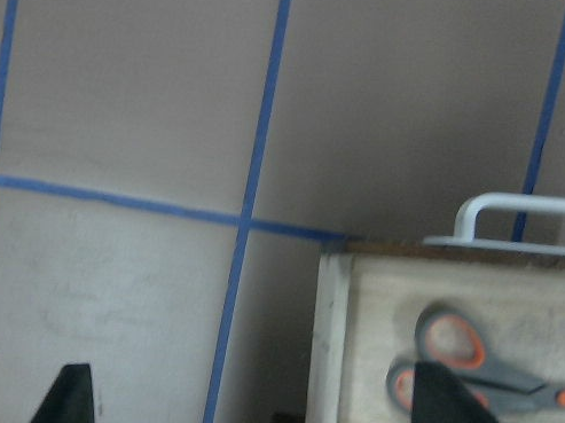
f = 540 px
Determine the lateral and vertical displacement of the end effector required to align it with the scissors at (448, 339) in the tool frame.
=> Go 5.7 inches to the right and 2.9 inches down.
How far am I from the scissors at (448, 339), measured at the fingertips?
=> 10.2 inches away.
